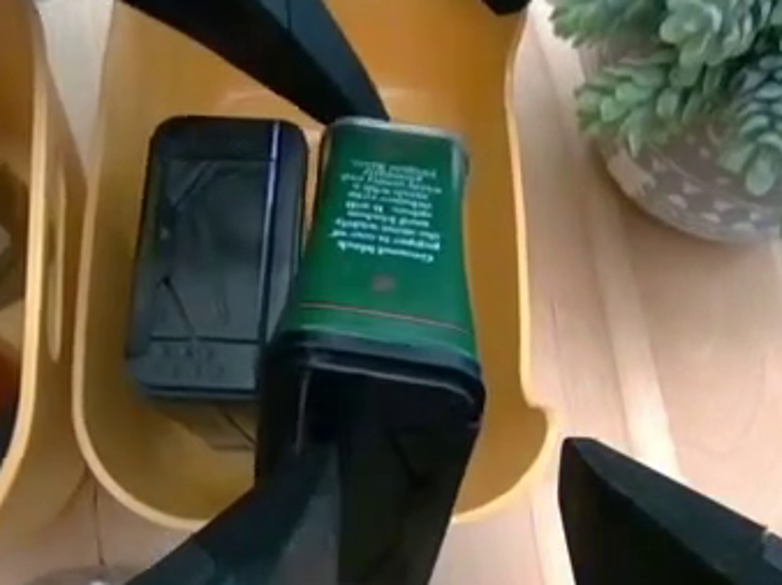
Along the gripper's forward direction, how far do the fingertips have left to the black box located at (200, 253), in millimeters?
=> 46 millimeters
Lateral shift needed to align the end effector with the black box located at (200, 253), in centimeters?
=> 4.3 centimeters to the left
